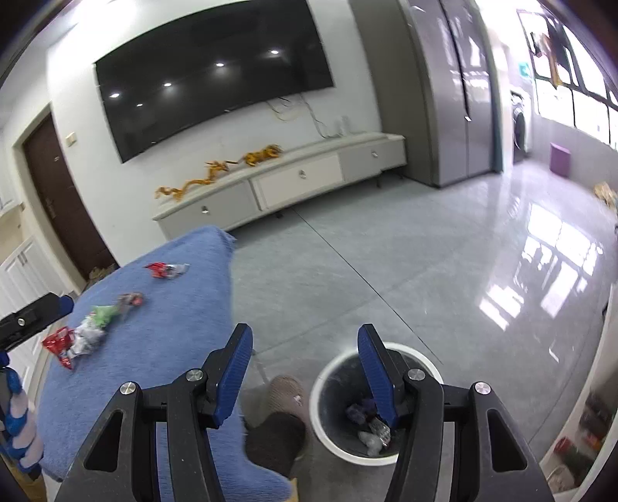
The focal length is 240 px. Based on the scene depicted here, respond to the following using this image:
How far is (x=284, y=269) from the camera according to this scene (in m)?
1.176

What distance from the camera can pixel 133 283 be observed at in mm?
481

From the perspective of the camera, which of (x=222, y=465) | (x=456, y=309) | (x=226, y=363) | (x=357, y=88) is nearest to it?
(x=226, y=363)

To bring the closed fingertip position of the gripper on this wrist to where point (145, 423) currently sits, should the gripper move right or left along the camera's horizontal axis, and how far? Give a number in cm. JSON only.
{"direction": "left", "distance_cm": 5.8}

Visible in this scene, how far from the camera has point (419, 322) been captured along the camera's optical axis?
0.758 m

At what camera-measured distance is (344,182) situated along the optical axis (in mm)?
1568

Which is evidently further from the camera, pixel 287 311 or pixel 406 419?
pixel 287 311

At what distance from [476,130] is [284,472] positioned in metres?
2.265

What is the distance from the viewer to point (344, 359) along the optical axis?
448mm

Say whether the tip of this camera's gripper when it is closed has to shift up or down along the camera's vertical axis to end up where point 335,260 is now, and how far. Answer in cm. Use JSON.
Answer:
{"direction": "up", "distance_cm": 8.1}

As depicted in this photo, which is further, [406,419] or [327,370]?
[327,370]

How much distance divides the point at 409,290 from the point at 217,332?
78.5cm

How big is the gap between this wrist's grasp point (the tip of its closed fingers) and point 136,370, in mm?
320

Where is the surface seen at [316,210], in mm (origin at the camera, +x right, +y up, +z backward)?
(83, 411, -1620)

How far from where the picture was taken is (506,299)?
2.265ft

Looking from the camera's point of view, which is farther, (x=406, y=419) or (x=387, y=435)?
(x=387, y=435)

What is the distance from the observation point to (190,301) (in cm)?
36.9

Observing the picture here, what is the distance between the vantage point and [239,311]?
101.6cm

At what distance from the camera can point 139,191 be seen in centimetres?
130.9

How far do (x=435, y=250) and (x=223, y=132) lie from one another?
1.477 metres

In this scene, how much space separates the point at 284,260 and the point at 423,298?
2.336 ft

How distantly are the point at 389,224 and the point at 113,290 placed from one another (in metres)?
1.324

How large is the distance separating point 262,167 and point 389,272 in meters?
0.967

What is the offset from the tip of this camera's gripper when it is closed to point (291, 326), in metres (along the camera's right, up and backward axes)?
(-0.054, -0.183, -0.758)

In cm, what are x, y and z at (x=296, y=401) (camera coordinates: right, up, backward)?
(-2.4, -36.1, -57.5)

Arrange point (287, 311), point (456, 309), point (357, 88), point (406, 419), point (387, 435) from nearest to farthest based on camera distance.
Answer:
point (406, 419)
point (387, 435)
point (456, 309)
point (287, 311)
point (357, 88)

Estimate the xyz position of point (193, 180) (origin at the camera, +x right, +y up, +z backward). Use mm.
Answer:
(-737, 586, -1368)
